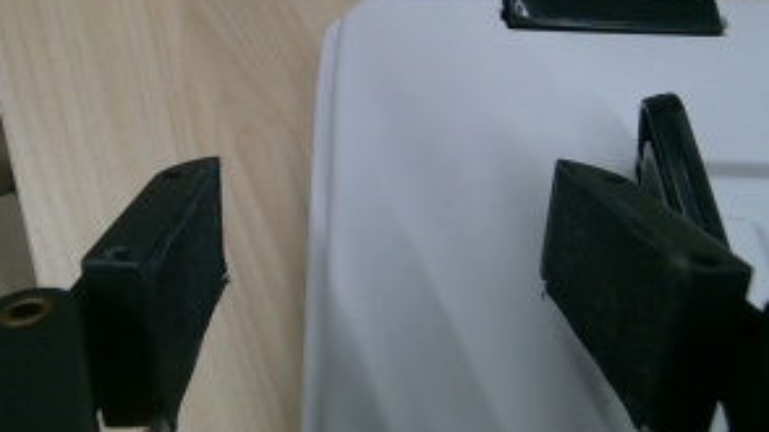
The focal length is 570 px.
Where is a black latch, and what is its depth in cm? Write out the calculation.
Pixel: (610, 6)
Endpoints: (502, 6), (717, 13)
Apparent size = sqrt((717 - 502)^2 + (13 - 6)^2) = 215 px
Real size ≈ 6.7 cm
Depth = focal length * real size / apparent size = 570 * 6.7 / 215 = 17.8 cm
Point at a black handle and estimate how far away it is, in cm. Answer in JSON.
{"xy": [670, 161], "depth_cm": 11.0}
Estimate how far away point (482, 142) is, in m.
0.155
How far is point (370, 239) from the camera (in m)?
0.143
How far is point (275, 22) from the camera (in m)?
0.208
